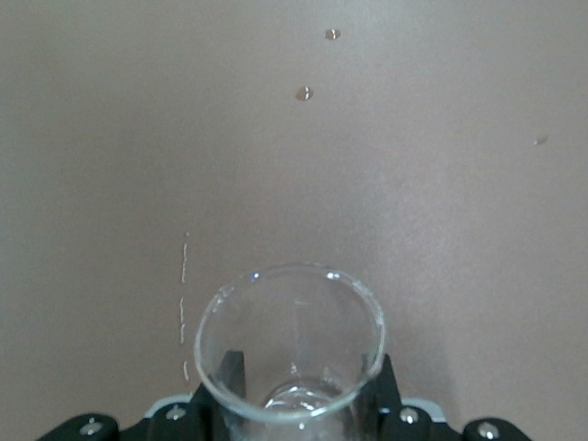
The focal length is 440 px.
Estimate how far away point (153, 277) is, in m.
0.190
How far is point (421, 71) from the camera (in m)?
0.242
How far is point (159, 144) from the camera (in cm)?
22.7
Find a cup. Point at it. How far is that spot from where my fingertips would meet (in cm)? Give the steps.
Where the fingertips would meet: at (306, 377), depth ≈ 16.4 cm
Cup: at (288, 351), depth ≈ 16.2 cm
Forward = object depth - fingertip depth = 16.2 - 16.4 = -0.2 cm
Right of the fingertips ≈ -0.6 cm
Down from the fingertips ≈ -1.0 cm
Total distance = √(forward² + right² + down²) = √((-0.2)² + (-0.6)² + (-1.0)²) = 1.2 cm
